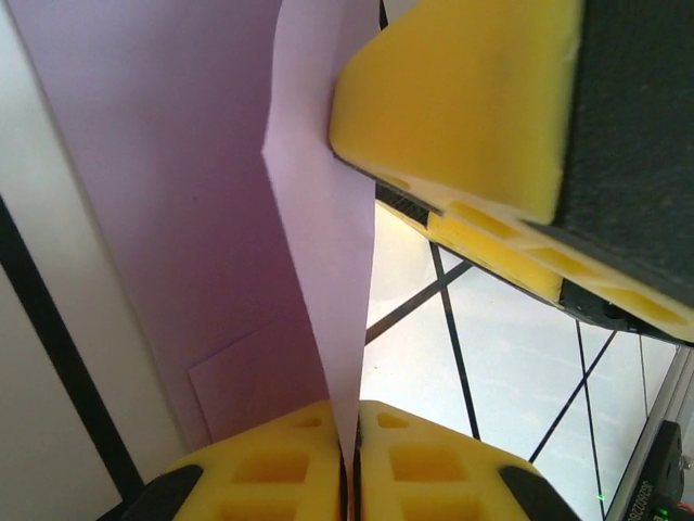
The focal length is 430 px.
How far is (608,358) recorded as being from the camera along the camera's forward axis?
0.829 ft

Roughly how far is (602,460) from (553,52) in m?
0.281

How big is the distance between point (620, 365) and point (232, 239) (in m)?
0.276

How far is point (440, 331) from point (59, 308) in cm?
10.6

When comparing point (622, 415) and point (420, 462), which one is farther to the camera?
point (622, 415)

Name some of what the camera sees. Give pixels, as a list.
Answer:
- sheet [325, 271]

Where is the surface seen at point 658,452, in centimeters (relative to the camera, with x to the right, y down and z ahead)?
(23.5, 14.2, 31.9)

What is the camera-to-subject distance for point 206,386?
8.7 cm

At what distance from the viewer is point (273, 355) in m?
0.097

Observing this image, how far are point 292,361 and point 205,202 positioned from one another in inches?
1.63

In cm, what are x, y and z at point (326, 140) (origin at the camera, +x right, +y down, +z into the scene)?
(-0.3, -2.0, 7.0)

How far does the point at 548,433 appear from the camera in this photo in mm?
198

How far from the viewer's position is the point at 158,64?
7.9 cm

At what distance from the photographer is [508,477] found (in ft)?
0.198

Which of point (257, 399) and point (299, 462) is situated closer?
point (299, 462)

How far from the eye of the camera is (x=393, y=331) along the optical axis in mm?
124

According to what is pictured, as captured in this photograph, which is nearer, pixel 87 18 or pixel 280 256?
pixel 87 18

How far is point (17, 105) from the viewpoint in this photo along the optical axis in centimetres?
6.5
